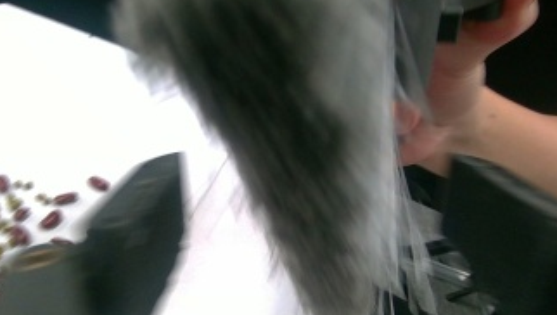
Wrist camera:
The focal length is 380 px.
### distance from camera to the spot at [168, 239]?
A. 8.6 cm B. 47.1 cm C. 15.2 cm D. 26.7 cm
A

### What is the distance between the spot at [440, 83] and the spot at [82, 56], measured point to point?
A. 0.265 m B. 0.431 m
B

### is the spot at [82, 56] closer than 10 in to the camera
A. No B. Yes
A

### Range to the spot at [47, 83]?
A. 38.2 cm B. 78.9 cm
A

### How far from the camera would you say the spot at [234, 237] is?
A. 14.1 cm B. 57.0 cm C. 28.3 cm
C

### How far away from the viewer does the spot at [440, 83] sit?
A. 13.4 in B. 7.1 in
B

